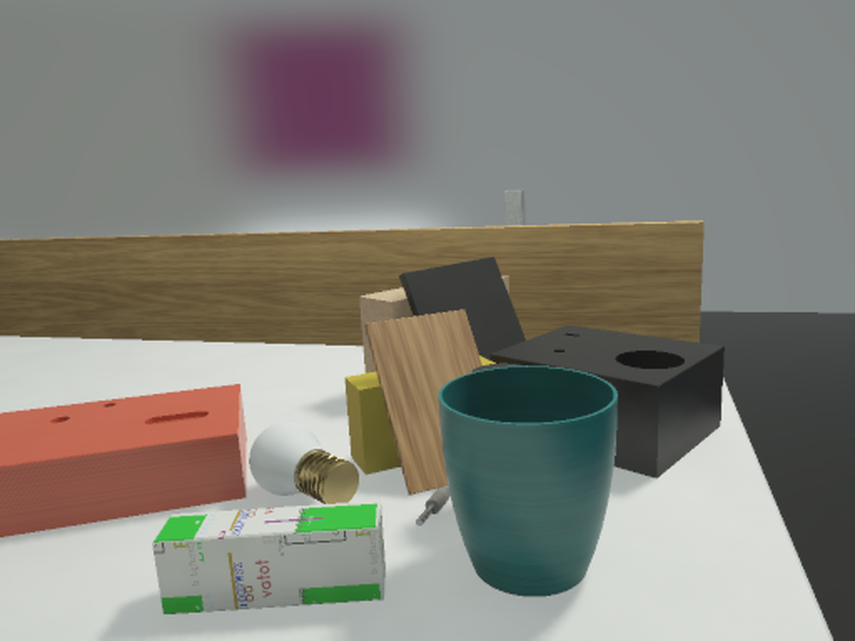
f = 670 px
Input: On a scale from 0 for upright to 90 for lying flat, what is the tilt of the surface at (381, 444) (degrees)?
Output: 0
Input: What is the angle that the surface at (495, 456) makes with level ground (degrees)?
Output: 88
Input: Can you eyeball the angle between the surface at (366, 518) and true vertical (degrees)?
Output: 89
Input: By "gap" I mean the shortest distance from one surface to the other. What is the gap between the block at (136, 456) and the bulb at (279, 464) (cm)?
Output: 0.4
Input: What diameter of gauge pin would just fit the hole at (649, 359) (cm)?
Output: 4.2
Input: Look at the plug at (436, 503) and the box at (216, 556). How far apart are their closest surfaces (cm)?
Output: 3.6
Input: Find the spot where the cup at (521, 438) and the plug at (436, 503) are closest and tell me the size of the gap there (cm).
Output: 3.0
